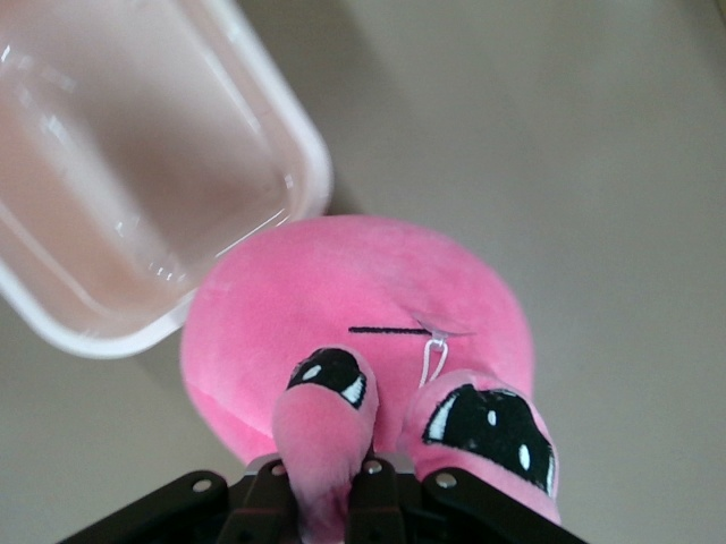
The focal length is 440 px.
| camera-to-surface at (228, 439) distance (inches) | 7.5 |
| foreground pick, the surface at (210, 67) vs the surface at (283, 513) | surface at (283, 513) |
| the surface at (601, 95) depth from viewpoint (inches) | 18.1 |
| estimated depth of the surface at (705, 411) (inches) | 20.4 |
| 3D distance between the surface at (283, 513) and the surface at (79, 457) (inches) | 19.1 |
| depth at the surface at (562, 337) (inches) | 19.3 |
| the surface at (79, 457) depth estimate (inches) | 18.1 |
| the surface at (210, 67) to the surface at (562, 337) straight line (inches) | 18.3 |
